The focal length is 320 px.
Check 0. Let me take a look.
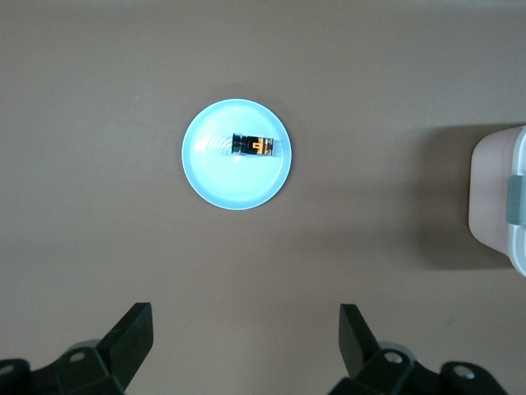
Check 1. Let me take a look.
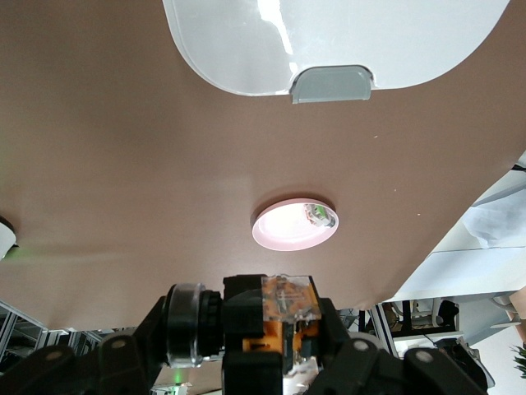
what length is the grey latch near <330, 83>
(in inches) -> 2.6
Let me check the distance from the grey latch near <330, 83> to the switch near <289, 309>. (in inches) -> 7.3
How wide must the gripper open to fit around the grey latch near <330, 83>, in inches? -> 1.1
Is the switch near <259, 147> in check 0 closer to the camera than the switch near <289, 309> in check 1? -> nope
